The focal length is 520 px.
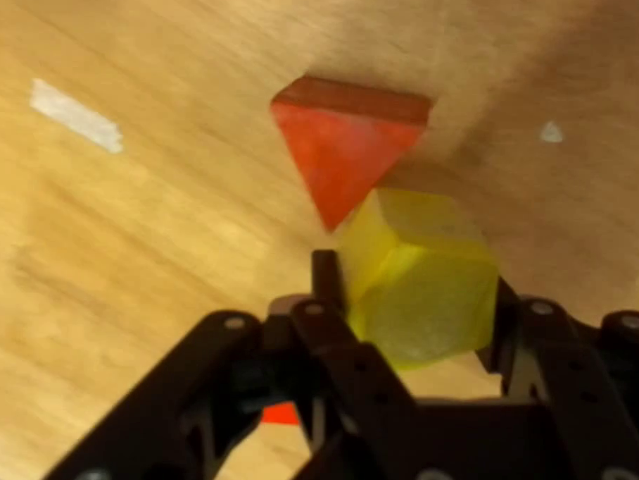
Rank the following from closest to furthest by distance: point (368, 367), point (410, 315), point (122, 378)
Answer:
point (368, 367)
point (410, 315)
point (122, 378)

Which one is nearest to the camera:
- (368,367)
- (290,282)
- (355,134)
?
(368,367)

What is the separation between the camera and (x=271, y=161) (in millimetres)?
205

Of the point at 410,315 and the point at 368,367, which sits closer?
the point at 368,367

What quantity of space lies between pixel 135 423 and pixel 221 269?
15.0 cm

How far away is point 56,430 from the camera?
323 millimetres

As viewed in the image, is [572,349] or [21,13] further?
[21,13]

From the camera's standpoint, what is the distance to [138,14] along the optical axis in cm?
19.1

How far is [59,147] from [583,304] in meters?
0.228

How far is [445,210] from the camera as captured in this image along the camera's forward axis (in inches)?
6.14

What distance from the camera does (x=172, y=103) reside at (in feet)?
0.668

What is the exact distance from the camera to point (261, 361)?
0.115 m

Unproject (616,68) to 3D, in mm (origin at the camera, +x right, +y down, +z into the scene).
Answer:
(93, -53, 163)

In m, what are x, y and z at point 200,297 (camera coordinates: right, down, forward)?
(-0.057, 0.027, 0.246)

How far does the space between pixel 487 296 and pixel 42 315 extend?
0.244m

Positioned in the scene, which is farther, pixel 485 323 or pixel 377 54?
pixel 377 54

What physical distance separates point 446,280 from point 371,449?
6.1 cm

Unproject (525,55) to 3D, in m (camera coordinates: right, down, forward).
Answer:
(0.066, -0.059, 0.168)

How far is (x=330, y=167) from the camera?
166mm

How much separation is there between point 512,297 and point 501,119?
7.0 centimetres

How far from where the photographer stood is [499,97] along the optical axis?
0.575 feet

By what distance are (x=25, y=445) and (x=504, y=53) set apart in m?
0.363

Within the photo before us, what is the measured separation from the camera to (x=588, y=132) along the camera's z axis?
174 millimetres
